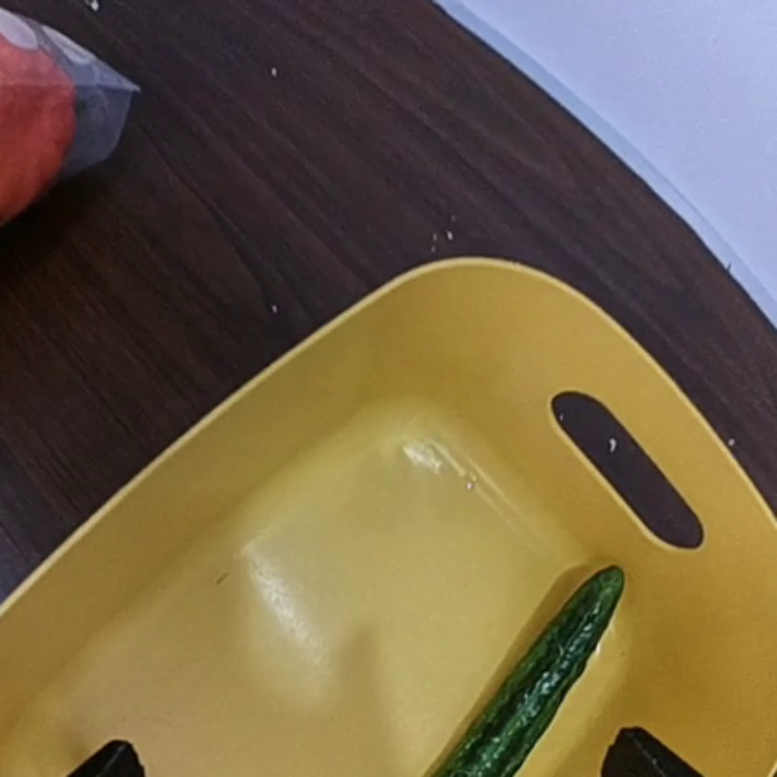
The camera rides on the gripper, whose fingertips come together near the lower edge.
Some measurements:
**Question:** What's the depth of the yellow basket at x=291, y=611 in this frame? No need to be exact.
**Answer:** That's 260 millimeters.

**Question:** Along the gripper's pointing direction, how far is the fingertip plane from the green cucumber? No need to be exact.
**Answer:** 106 millimeters more.

**Question:** In this picture, the yellow basket is left of the gripper or right?
**Answer:** Confirmed: left.

**Question:** How far apart sideways are the gripper tips and the green cucumber, and in what direction? No need to be exact.
**Answer:** Roughly 55 millimeters to the right.

